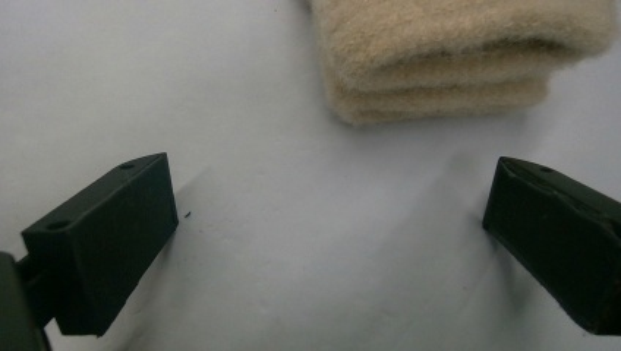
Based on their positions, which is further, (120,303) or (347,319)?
(347,319)

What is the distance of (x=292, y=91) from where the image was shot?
11.6 centimetres

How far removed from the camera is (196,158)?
104 millimetres

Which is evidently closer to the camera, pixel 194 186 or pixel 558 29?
pixel 558 29

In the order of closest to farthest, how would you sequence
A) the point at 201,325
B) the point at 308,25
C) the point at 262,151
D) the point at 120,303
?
the point at 120,303, the point at 201,325, the point at 262,151, the point at 308,25

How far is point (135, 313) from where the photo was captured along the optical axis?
86 mm

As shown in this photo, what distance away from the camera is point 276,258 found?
93mm

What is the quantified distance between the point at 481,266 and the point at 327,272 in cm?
4.5

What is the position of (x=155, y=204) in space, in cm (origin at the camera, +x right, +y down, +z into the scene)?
(-3.8, 0.7, 7.7)

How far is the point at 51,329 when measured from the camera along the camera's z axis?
0.247ft

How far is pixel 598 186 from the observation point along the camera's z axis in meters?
0.105

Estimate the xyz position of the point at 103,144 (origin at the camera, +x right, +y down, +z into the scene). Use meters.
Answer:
(-0.069, -0.011, 0.105)

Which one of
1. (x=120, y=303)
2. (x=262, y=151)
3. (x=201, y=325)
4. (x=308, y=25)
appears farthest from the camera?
(x=308, y=25)

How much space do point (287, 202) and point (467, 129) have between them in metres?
0.069

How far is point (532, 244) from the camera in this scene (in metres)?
0.072

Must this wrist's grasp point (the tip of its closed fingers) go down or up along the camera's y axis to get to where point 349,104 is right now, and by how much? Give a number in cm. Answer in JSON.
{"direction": "up", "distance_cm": 2.4}

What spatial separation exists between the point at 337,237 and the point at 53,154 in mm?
96

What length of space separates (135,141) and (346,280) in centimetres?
8.2

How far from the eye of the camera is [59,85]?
4.49 inches

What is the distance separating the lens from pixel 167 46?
0.122 m

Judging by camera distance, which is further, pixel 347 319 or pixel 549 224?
pixel 347 319

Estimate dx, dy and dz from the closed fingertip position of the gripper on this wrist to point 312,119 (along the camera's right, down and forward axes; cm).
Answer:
(-0.9, -2.2, 0.0)

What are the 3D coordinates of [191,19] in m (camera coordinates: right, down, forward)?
(-0.049, -0.063, 0.128)

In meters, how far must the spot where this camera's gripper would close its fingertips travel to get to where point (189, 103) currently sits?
0.060

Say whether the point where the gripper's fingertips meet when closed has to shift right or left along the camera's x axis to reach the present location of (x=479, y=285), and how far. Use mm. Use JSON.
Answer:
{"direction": "right", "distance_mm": 39}

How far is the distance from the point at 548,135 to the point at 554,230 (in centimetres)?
6.4

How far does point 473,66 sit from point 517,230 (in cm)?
4.4
